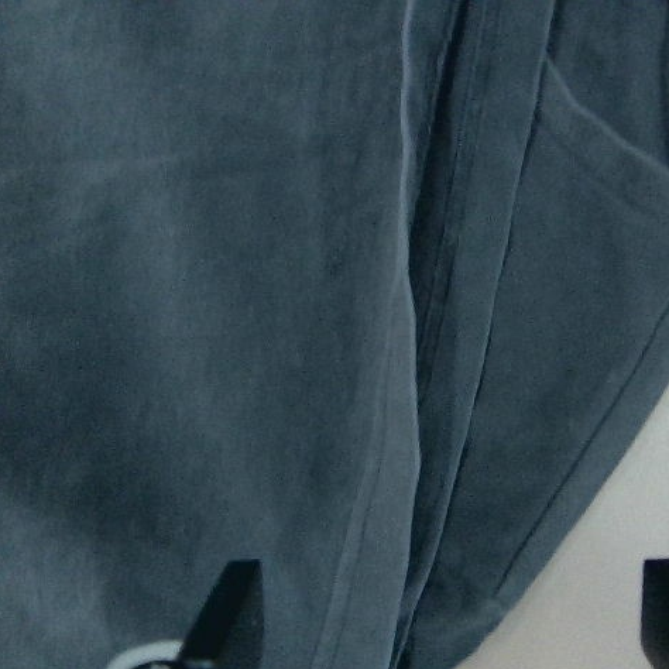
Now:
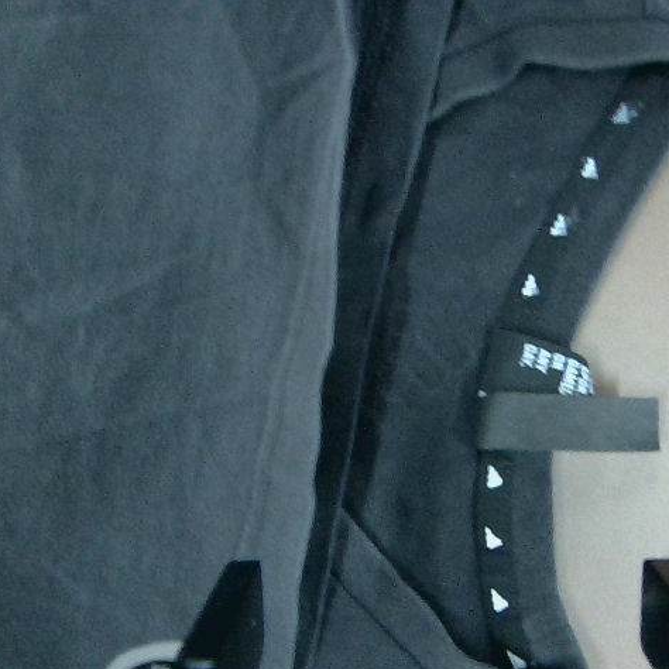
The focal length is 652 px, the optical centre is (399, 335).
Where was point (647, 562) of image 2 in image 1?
on the gripper
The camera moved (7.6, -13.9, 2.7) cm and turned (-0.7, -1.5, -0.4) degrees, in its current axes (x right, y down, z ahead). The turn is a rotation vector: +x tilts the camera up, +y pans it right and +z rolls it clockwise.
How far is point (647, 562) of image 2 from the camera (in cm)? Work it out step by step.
Same point in image 1: it moves with the camera, so can't triangulate
Depth ≈ 13.6 cm
